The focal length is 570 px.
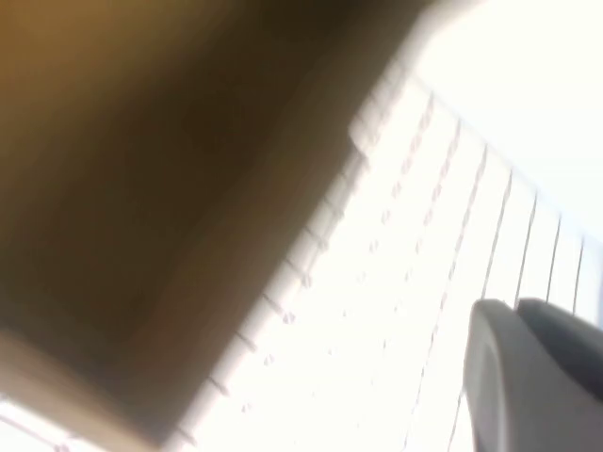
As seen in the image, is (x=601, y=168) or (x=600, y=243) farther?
(x=600, y=243)

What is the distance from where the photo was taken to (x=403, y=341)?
503 mm

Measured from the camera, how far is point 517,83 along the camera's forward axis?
598mm

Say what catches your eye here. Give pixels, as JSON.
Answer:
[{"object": "box wall", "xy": [142, 188]}]

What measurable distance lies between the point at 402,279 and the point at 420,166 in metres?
0.140

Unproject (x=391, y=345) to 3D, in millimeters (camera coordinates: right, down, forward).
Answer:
(84, 98, 493)

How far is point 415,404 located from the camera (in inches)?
19.09

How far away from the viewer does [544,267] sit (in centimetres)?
66.1

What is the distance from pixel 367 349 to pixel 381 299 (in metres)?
0.050

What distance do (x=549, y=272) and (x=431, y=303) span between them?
0.685ft

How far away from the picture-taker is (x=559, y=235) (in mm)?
703

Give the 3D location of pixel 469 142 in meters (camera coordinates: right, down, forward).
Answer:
(0.206, -0.105, 0.670)

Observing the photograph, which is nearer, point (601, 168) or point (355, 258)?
point (355, 258)

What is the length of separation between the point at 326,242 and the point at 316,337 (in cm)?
8.6

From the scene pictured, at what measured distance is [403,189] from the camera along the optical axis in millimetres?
576

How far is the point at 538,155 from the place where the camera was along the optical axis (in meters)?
0.660

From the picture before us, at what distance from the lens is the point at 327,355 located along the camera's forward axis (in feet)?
1.487

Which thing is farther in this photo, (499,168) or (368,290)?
(499,168)
